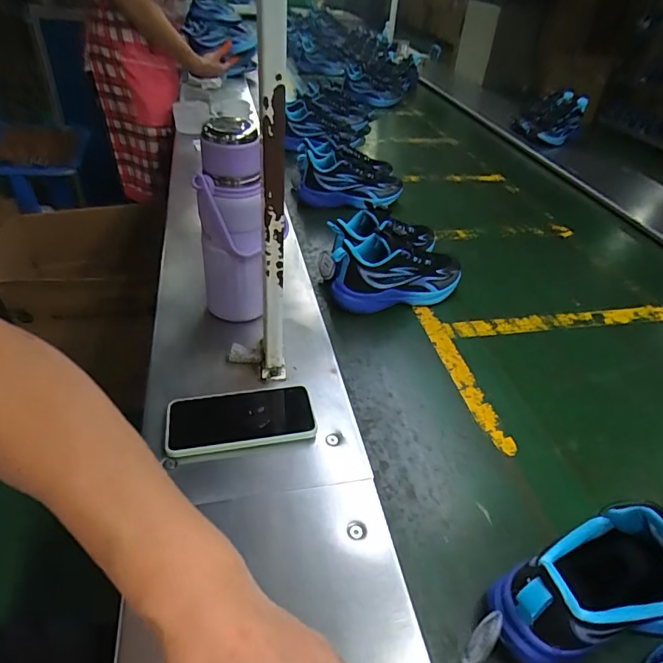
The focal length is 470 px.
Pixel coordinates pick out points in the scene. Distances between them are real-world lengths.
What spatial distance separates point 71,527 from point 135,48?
1.264 m

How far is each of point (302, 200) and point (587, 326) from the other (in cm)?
62.5

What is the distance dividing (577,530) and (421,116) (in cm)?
165.0

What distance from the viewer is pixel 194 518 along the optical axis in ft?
0.845

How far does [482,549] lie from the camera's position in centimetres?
47.0

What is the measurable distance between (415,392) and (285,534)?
0.258 m

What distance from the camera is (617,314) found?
795 millimetres

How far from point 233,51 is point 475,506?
1419 mm

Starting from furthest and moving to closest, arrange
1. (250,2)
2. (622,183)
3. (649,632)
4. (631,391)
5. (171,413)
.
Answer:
(250,2) → (622,183) → (631,391) → (171,413) → (649,632)

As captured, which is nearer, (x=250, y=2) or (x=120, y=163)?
(x=120, y=163)

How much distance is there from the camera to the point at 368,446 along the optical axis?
557 mm

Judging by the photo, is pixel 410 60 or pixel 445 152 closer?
pixel 445 152

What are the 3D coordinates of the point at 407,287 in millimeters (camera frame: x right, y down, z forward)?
(120, -70, 753)

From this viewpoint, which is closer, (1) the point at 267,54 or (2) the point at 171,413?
(1) the point at 267,54

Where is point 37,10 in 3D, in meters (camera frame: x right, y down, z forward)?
(-0.953, -1.041, 1.537)

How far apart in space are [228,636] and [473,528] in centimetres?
33.3

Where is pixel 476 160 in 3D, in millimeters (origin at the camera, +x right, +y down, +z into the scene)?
(438, -514, 1427)

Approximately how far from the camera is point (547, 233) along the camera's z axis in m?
1.018

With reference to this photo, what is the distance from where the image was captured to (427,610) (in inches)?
16.60

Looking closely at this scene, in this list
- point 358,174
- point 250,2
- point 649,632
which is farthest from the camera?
point 250,2

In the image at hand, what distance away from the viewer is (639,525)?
0.373 meters

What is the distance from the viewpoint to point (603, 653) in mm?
397

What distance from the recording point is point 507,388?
65.0 centimetres
